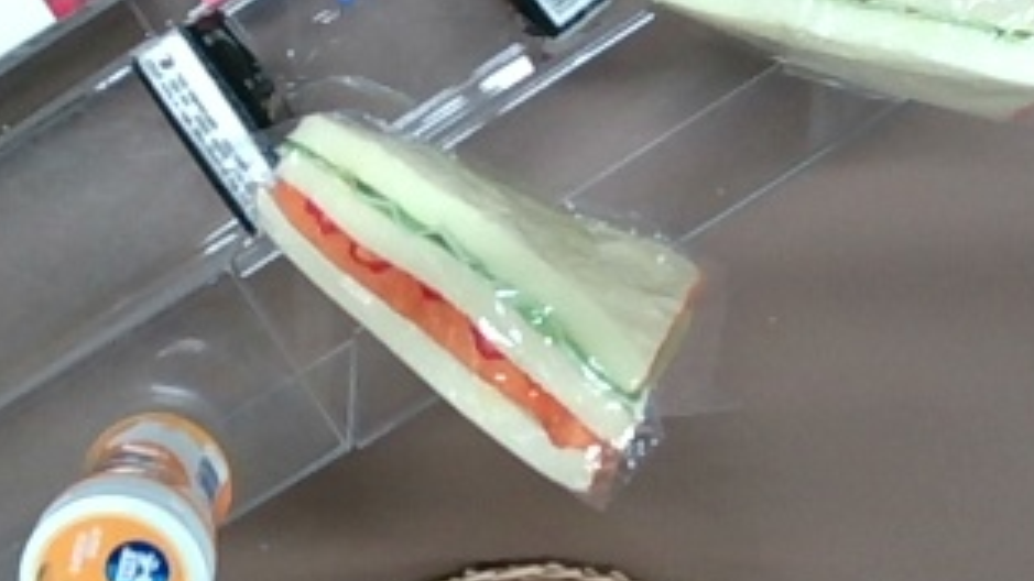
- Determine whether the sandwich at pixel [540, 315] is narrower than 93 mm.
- yes
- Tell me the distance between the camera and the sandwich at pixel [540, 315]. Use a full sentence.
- Seen from the camera, the sandwich at pixel [540, 315] lies at a depth of 348 mm.
